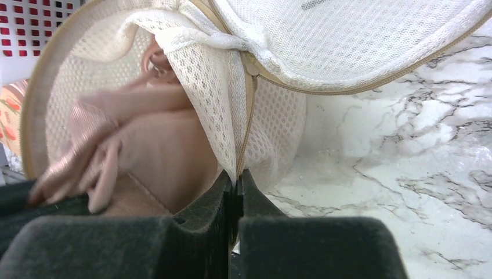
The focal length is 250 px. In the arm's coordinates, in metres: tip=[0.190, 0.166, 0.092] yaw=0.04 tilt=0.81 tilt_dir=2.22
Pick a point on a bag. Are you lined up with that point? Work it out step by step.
Bag: at (257, 52)
Where the gripper would land if it went straight down: (260, 158)
Error right in the picture ≈ 0.004 m
Error up in the picture ≈ 0.069 m
Picture right, in the arm's axes = (cos(yaw), sin(yaw)) = (cos(0.04), sin(0.04)) = (0.999, 0.040)
Picture up, in the arm's axes = (-sin(yaw), cos(yaw)) = (-0.040, 0.999)
Move = error right * picture right + error up * picture up = 0.004 * (0.999, 0.040) + 0.069 * (-0.040, 0.999) = (0.001, 0.069) m
Goal = tip + move = (0.190, 0.166) + (0.001, 0.069) = (0.191, 0.235) m
Distance to move = sqrt(0.001^2 + 0.069^2) = 0.069 m
Lined up (within 0.02 m)? 0.069 >= 0.02, so no
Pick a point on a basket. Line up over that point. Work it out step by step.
Basket: at (31, 17)
Where the gripper would land if it went straight down: (260, 158)
Error right in the picture ≈ -0.252 m
Error up in the picture ≈ 0.115 m
Picture right, in the arm's axes = (cos(yaw), sin(yaw)) = (cos(0.04), sin(0.04)) = (0.999, 0.040)
Picture up, in the arm's axes = (-sin(yaw), cos(yaw)) = (-0.040, 0.999)
Move = error right * picture right + error up * picture up = -0.252 * (0.999, 0.040) + 0.115 * (-0.040, 0.999) = (-0.256, 0.105) m
Goal = tip + move = (0.190, 0.166) + (-0.256, 0.105) = (-0.066, 0.271) m
Distance to move = sqrt((-0.256)^2 + 0.105^2) = 0.277 m
Lined up before the move (within 0.02 m)? 0.277 >= 0.02, so no
